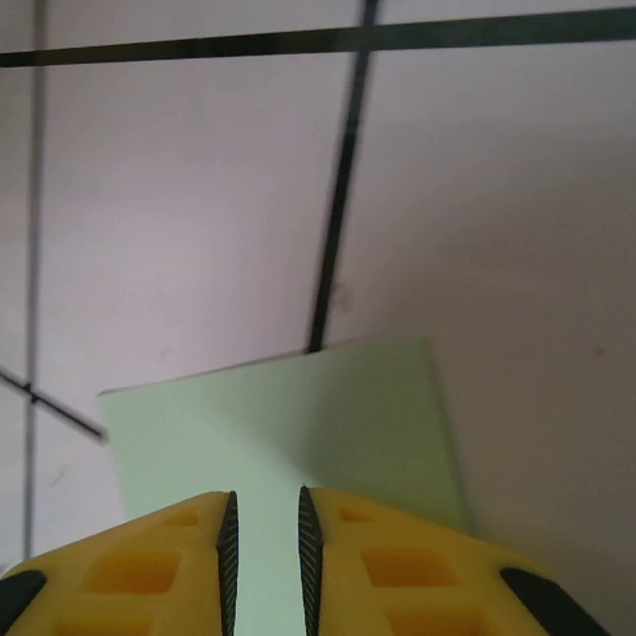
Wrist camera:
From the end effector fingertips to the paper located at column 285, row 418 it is 2.2 centimeters.
